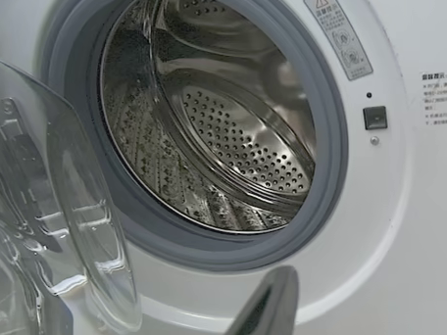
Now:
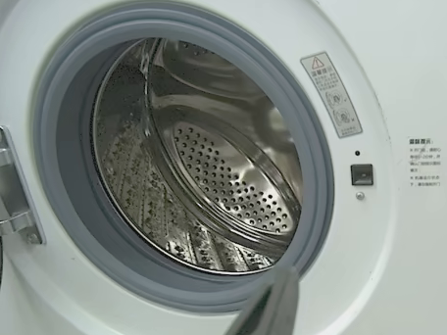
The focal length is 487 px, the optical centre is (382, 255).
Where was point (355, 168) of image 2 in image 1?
[367, 112]
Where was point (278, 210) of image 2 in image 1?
[293, 170]
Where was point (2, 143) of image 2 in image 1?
[14, 114]
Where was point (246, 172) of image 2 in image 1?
[258, 134]
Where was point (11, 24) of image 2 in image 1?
out of view
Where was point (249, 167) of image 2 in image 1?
[261, 128]
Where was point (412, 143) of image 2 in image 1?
[425, 79]
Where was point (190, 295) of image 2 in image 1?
[212, 255]
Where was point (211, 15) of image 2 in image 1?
out of view
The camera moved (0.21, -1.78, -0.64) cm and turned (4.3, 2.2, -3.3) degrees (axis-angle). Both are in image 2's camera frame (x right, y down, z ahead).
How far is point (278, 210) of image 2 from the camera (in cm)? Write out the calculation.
In image 1: (293, 170)
Lens distortion: small
Corrected for the turn = (293, 170) rotated by (-4.3, -2.2, 3.3) degrees = (279, 201)
Shift in y = 201 − 210 = -9 px, too small to triangulate
Estimated depth ≈ 92.7 cm
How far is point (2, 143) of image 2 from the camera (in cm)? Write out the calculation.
In image 1: (14, 114)
Lens distortion: too large to triangulate
Estimated depth ≈ 53.4 cm
